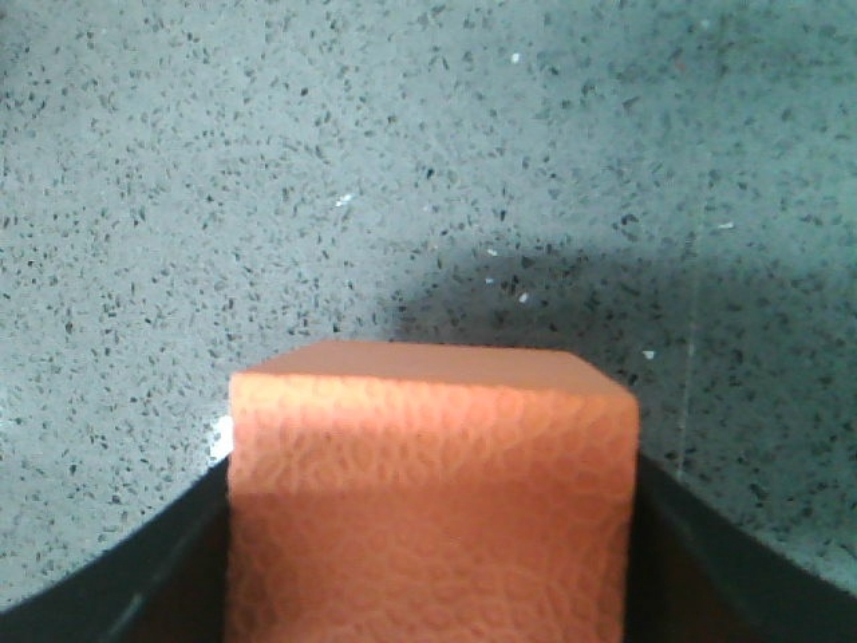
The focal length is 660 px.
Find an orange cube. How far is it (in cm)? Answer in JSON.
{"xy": [430, 494], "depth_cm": 8.9}
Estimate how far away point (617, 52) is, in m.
0.172
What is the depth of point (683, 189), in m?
0.169
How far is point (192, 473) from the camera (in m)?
0.194
